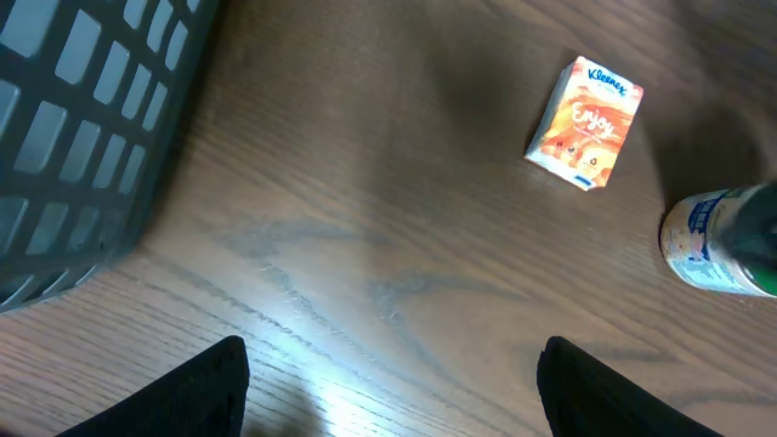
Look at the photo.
Would moving the gripper 4.6 cm in its pointing direction leave it still before the basket at (109, 182)?
[a] No [b] Yes
[b] Yes
How far must the jaws travel forward to reach the level of the box at (586, 124)?
[a] 18.0 cm [b] 10.2 cm [c] 5.8 cm
[a] 18.0 cm
How far to the left or right of where the gripper is pointing is the basket at (109, 182)?
[a] 13.7 cm right [b] 13.7 cm left
[b] 13.7 cm left
For a straight-on approach to the box at (586, 124), what lateral and vertical repositioning does the gripper need first?
[a] 12.5 cm right and 1.7 cm up [b] 12.5 cm left and 1.7 cm up
[a] 12.5 cm right and 1.7 cm up
